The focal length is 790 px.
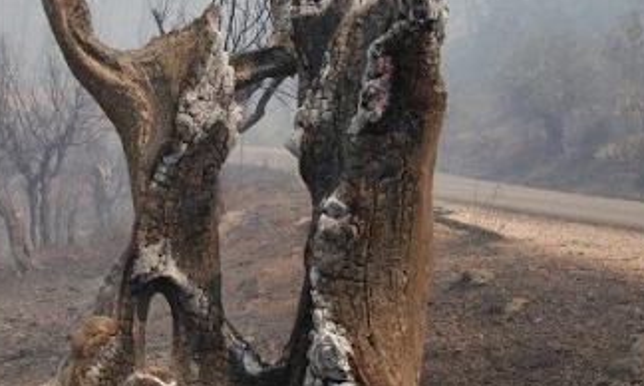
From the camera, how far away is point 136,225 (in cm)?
283

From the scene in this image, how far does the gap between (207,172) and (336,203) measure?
536 mm

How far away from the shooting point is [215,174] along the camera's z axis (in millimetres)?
2876

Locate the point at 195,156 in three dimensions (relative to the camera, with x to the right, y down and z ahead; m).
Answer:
(-0.46, -0.13, 2.80)

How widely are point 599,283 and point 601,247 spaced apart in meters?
2.53

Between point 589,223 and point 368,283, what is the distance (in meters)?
12.1

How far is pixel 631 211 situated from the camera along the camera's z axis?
15688 mm

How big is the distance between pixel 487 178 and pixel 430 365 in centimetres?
2120

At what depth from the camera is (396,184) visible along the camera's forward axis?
2.58 m

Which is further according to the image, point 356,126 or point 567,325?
point 567,325

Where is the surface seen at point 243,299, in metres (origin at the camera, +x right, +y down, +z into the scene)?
(-1.15, 1.53, 11.34)

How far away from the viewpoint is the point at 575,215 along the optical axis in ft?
49.4

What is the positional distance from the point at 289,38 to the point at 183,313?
45.1 inches

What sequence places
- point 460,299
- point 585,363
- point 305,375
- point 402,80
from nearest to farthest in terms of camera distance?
point 402,80
point 305,375
point 585,363
point 460,299

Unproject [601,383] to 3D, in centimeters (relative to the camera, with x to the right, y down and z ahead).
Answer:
(194, 133, 585)

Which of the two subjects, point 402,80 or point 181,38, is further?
point 181,38

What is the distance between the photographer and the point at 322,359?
246 cm

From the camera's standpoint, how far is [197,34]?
2.95 m

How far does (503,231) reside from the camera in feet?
41.4

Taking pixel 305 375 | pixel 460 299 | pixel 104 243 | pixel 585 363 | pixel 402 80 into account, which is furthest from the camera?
pixel 104 243

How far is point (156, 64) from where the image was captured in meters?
3.02

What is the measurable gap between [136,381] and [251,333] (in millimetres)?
6931

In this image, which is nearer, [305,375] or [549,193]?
[305,375]
